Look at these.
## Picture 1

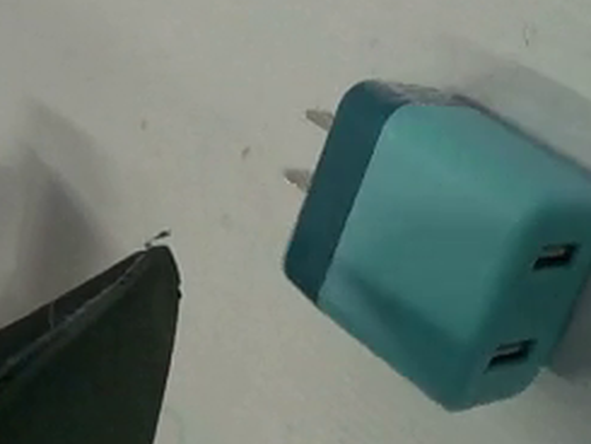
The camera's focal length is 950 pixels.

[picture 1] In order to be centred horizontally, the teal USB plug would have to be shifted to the left.
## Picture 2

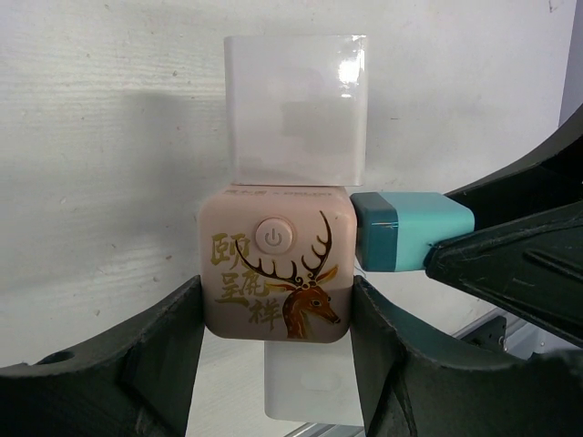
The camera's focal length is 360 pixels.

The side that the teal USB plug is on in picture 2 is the right.
